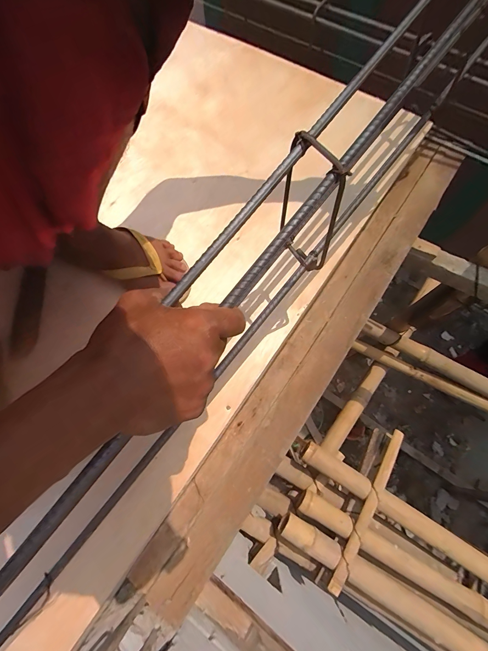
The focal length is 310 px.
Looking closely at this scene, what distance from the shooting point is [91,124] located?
0.764 feet

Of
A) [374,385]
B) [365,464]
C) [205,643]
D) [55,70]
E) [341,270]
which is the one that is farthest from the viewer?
[374,385]

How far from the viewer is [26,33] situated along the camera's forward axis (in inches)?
6.78

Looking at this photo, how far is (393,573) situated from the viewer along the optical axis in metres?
0.82

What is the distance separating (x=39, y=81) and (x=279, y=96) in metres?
0.59

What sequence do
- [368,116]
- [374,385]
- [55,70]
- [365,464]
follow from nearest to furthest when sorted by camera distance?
[55,70], [368,116], [365,464], [374,385]

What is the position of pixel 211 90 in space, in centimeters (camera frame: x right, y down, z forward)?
(-6.9, -49.2, 65.5)

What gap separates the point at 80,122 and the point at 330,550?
3.189 ft

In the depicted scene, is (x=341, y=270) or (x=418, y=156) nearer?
(x=341, y=270)

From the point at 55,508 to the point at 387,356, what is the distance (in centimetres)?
109.1

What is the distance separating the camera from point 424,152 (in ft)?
2.23

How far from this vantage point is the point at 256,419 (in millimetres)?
493

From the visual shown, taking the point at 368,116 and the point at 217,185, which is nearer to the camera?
the point at 217,185

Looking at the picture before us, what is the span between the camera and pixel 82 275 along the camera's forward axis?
0.52 meters

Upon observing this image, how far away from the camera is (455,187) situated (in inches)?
29.75

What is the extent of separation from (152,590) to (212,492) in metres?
0.14

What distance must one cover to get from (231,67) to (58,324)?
2.108 ft

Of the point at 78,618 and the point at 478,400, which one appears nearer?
the point at 78,618

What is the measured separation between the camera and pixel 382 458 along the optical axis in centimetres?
92.1

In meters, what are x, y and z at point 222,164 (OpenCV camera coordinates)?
(-0.040, -0.303, 0.589)

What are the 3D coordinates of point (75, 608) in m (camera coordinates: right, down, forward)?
(-0.192, 0.322, 0.357)

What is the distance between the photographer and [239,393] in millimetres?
442

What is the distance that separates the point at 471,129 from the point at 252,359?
67.9 cm
